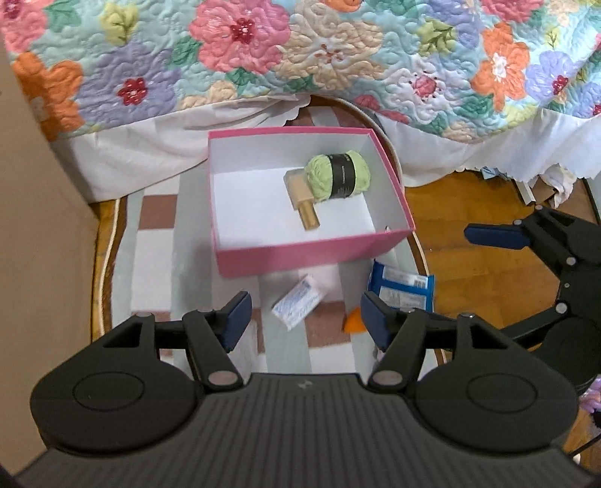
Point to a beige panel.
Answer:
(34,188)

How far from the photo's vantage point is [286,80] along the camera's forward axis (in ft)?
1.289

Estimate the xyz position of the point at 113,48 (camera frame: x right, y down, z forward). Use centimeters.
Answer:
(-23.8, -23.2, 23.5)

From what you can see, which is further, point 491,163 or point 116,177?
point 491,163

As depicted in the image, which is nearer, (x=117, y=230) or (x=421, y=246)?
(x=117, y=230)

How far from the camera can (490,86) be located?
326 millimetres

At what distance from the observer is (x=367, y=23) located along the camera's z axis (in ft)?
0.897

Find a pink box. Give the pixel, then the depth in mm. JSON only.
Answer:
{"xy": [316, 253], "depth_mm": 379}

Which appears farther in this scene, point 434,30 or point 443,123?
point 443,123

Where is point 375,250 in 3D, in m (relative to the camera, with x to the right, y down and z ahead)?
(0.113, 0.029, 0.425)

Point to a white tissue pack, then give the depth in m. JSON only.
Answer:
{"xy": [299, 300], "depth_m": 0.386}

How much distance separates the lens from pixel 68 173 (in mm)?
321

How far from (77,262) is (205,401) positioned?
1.278ft

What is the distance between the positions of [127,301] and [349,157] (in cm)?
42.2

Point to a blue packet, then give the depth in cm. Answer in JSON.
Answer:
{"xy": [402, 287], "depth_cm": 43.4}

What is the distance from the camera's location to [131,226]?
399mm

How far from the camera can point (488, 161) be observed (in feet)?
1.958

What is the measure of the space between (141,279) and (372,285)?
0.357 meters

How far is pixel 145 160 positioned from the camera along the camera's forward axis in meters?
0.398

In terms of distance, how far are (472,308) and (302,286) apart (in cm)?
35.6

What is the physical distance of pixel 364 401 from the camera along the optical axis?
0.173 ft

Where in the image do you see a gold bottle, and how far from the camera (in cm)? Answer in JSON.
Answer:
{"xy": [304, 205], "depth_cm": 45.3}

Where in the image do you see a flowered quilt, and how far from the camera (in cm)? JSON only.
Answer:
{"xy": [301, 56], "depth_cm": 34.3}
